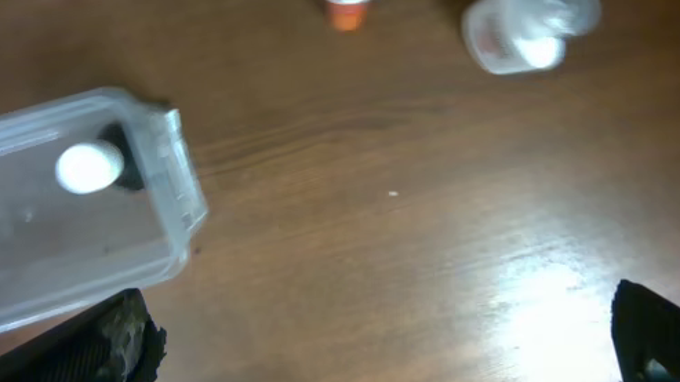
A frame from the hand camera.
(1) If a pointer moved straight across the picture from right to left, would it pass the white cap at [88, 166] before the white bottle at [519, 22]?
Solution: No
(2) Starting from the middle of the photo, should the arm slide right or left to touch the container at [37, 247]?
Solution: Left
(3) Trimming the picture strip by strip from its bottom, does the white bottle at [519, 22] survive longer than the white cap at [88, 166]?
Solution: Yes
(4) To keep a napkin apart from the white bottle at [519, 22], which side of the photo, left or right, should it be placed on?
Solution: Left
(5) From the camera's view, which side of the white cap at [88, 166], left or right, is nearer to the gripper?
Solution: Right
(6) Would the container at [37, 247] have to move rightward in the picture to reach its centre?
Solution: Yes
